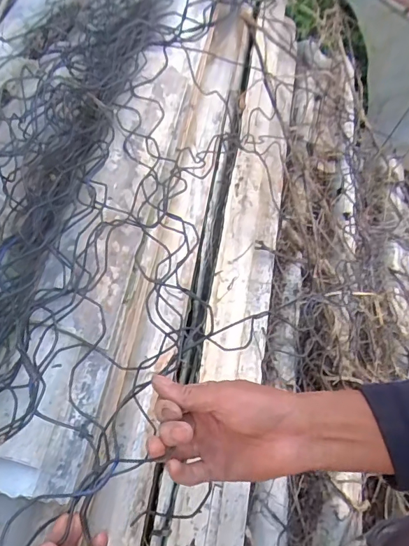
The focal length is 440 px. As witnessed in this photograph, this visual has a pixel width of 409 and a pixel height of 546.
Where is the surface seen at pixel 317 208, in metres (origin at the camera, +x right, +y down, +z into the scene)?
(0.270, -0.156, 1.114)

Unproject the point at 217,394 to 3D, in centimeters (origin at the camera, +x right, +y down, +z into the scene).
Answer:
(0.9, 9.3, 33.4)

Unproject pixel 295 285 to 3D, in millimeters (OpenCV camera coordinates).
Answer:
(195, 30, 984)

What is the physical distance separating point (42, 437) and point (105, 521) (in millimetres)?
192

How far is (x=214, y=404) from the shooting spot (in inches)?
13.00

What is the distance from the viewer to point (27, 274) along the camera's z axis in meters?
0.40

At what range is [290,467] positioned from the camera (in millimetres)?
333

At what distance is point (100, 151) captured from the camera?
49.3cm

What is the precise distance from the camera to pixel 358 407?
0.34m

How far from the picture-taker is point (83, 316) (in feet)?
1.38

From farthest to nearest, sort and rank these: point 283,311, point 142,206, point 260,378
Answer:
point 283,311 → point 260,378 → point 142,206

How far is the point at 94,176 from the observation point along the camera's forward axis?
0.49m

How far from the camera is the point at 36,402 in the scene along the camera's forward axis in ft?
1.11

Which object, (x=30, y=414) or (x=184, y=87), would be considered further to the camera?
(x=184, y=87)

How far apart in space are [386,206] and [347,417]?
120.7 cm

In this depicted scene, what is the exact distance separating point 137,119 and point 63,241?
0.665ft

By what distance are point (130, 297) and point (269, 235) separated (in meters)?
0.57

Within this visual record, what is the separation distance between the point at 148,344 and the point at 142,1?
1.728 ft

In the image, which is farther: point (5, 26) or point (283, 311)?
point (283, 311)

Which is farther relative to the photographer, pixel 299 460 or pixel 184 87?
pixel 184 87

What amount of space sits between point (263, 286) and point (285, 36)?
0.47 metres

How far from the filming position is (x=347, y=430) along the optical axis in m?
0.33

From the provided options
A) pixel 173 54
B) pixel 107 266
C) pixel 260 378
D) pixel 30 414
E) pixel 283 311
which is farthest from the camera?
pixel 283 311
